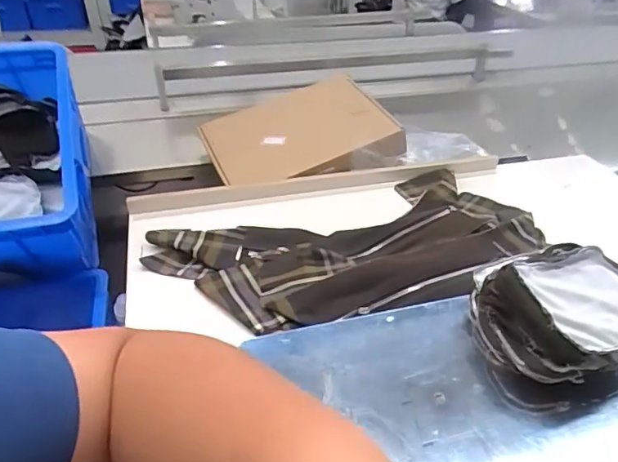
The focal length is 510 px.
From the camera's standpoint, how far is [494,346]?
50.8 cm

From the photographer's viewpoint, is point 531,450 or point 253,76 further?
point 253,76

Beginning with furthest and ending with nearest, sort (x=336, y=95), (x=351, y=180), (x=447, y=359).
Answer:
(x=336, y=95) > (x=351, y=180) > (x=447, y=359)

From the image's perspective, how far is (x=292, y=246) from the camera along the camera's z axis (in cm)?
67.2

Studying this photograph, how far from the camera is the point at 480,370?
493mm

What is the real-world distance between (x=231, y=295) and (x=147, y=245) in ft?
0.523

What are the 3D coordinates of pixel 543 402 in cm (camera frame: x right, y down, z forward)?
(23.0, 16.8, 47.6)

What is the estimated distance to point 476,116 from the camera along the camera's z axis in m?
1.168

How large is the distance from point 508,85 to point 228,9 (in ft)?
3.622

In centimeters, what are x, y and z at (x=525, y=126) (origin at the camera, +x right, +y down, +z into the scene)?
(51.3, -24.7, 117.9)

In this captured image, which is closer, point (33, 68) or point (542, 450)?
point (542, 450)

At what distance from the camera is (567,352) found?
0.444 m

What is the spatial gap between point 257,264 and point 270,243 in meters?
0.041

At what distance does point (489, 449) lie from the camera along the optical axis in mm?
418

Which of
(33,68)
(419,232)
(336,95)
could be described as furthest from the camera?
(336,95)

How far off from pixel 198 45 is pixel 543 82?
935 mm

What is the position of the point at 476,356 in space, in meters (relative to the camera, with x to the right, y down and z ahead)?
(0.174, 0.130, 0.508)

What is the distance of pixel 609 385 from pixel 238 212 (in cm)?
53.4

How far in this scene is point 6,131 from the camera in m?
0.930

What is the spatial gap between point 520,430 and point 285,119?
2.784 feet

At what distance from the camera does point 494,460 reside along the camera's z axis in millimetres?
407

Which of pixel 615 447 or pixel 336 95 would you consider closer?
pixel 615 447

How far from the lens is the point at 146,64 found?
1145 mm
